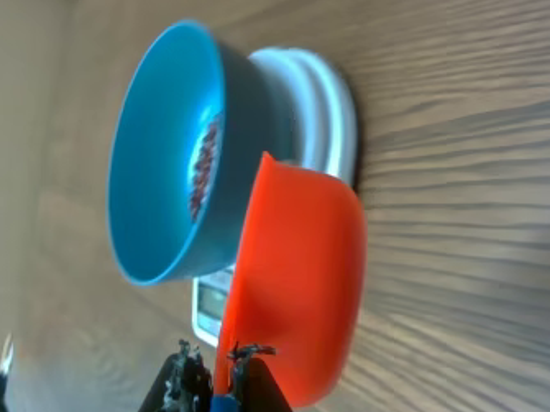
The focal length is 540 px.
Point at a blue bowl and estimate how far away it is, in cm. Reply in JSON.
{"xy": [197, 84], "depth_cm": 39.5}
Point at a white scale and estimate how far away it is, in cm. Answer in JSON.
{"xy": [304, 81], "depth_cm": 32.8}
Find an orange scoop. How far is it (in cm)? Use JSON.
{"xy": [296, 288], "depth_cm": 11.8}
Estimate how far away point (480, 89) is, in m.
0.27
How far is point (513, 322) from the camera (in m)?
0.23
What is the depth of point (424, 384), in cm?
26.7
